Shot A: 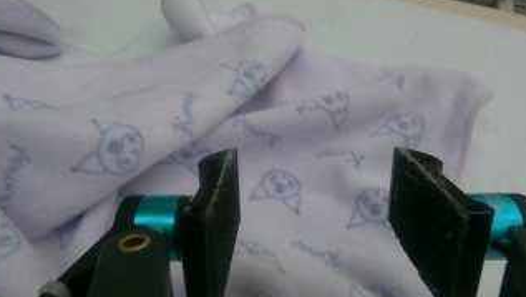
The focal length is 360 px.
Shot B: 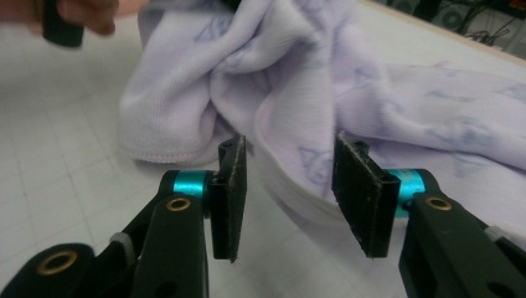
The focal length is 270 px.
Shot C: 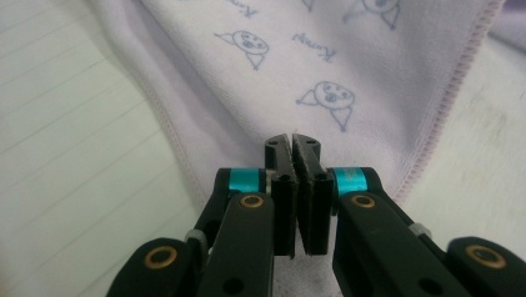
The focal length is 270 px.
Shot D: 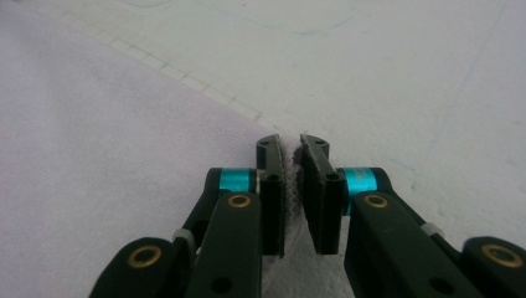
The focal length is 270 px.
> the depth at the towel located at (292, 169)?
10.0 cm.
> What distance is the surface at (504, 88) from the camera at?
12.5 cm.
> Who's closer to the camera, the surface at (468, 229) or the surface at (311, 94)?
The surface at (468, 229).
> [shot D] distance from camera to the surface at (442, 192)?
10.5 cm.
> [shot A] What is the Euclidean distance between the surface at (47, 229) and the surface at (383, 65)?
24.0 cm.
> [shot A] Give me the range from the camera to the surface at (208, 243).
7.4 cm.
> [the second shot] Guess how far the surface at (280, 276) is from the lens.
13.6 cm.
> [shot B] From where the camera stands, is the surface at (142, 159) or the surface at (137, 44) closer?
The surface at (142, 159).
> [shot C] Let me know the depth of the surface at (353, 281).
6.6 cm.
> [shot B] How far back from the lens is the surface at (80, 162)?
18.1 cm.
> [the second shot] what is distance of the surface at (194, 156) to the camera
17.8 cm.
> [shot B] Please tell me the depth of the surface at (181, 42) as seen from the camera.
16.2 cm.
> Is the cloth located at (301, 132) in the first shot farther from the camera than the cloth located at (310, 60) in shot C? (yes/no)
Yes.
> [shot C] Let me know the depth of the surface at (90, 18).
16.4 cm.
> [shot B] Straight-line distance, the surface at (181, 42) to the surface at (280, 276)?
14.3 cm.
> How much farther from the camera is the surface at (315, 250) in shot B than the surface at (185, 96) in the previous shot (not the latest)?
2.1 cm.
